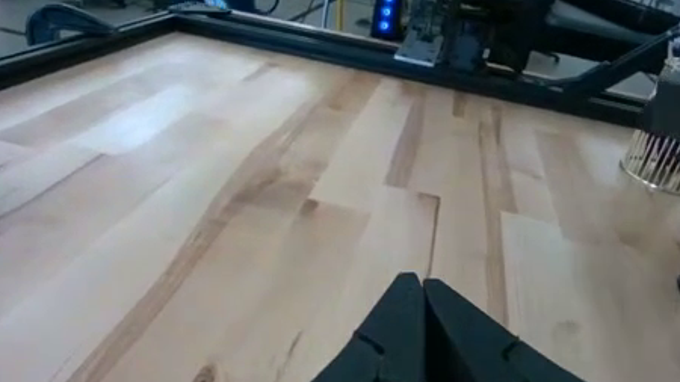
From the lens, point (420, 157) is about 40.5 centimetres away.
Point (121, 290) appears at a camera distance of 23.4 centimetres.
How much farther point (37, 129) is than point (12, 210) from the camera: 8.7 centimetres.
In this image, the depth of point (289, 95) is roughly 49.0 centimetres.
The nearer to the camera, of point (191, 113) and point (367, 338), is point (367, 338).
The Euclidean distance from point (37, 129) to point (420, 157) measures 28.4 centimetres.
The segment joining point (12, 210) and point (367, 338) has a length of 27.3 centimetres.
